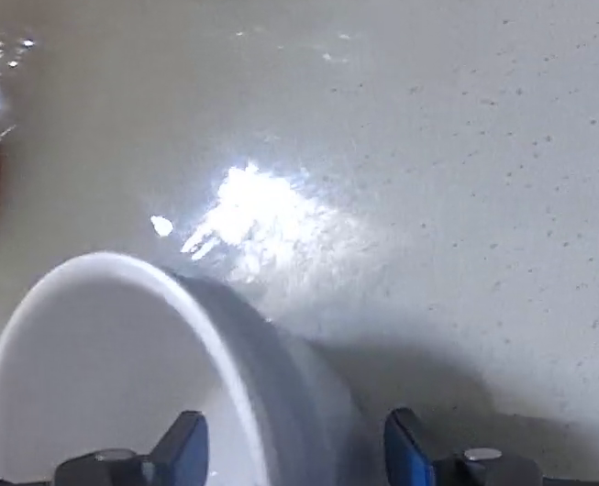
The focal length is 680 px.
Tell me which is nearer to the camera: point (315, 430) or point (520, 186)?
point (315, 430)

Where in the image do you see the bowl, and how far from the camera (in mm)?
(137, 396), 181 mm

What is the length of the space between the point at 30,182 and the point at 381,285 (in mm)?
194

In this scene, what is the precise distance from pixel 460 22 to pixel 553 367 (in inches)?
3.94

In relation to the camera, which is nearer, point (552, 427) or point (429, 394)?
point (552, 427)

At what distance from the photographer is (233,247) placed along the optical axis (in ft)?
0.722

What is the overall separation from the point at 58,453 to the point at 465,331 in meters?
0.117

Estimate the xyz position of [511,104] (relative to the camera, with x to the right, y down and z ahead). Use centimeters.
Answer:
(5.7, -3.7, 17.2)

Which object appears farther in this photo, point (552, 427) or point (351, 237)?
point (351, 237)

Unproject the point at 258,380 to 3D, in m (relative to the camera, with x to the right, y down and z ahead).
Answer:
(-0.007, 0.023, 0.113)

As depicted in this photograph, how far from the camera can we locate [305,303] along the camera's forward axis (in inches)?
7.88

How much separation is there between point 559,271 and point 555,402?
32 millimetres

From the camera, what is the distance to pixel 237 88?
0.757ft

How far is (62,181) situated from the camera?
0.931 ft

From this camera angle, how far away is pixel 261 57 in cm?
22.6

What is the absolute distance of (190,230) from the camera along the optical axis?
23.2 centimetres

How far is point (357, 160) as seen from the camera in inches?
7.78

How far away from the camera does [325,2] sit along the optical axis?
0.214 metres
